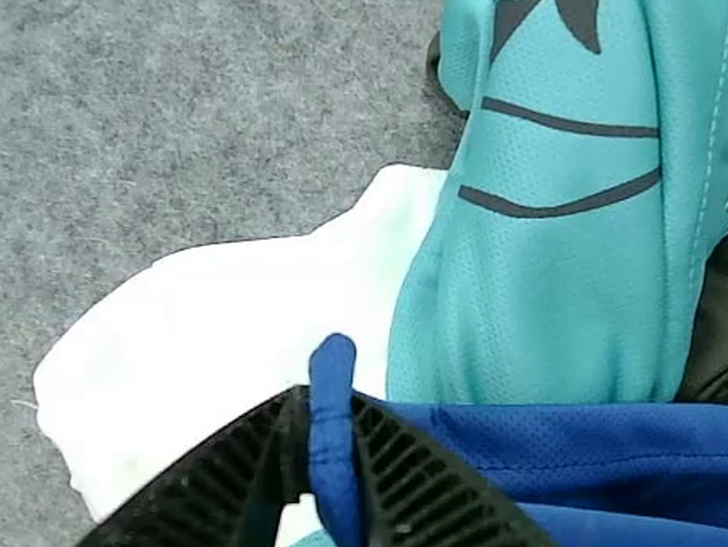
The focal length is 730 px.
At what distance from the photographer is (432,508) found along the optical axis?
0.097 meters

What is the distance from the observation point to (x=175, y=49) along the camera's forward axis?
0.233m

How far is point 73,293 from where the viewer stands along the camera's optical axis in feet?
0.737

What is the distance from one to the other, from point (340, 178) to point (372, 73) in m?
0.034

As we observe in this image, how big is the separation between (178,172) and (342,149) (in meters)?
0.051

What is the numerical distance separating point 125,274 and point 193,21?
0.083 m

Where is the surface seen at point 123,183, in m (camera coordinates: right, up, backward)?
(-0.075, 0.028, -0.228)

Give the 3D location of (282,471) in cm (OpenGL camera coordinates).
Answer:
(-1.3, -3.2, -11.7)

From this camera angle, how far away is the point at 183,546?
0.090 m

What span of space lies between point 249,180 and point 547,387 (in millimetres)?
114

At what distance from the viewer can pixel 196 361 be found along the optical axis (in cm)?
18.6

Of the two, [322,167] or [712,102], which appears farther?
[322,167]

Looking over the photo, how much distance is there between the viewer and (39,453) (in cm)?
22.0

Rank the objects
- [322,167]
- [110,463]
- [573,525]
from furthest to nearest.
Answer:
[322,167] → [110,463] → [573,525]

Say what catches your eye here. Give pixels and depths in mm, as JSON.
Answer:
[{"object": "blue shirt", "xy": [613, 474], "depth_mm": 153}]

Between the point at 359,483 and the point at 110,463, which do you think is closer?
the point at 359,483

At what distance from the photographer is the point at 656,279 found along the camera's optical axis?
15.9cm

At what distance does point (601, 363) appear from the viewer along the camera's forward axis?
6.26 inches
